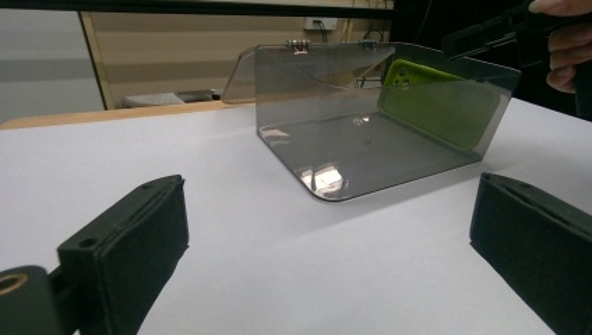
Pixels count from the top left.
Report the depth value at the box at [335, 140]. [cm]
Not visible? Then just say "can't see it". -> 22.5
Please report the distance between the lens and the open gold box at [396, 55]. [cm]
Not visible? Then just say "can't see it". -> can't see it
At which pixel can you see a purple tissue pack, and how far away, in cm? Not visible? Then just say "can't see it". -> can't see it
